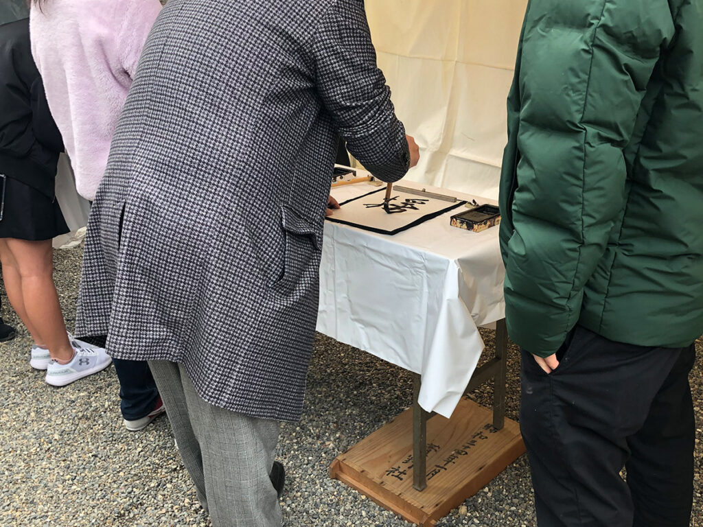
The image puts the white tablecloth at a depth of 2.73 m.
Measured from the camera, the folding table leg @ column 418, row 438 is 2.86 m away.
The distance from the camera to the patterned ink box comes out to 2.83 m.
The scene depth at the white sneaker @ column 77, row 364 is 3.66 m.
